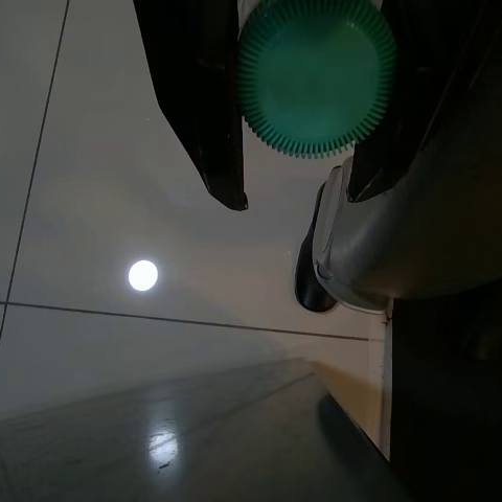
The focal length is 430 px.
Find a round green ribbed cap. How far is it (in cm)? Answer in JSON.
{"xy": [315, 58], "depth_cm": 7.6}
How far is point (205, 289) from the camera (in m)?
0.63
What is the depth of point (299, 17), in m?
0.07
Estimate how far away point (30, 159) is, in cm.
61.9
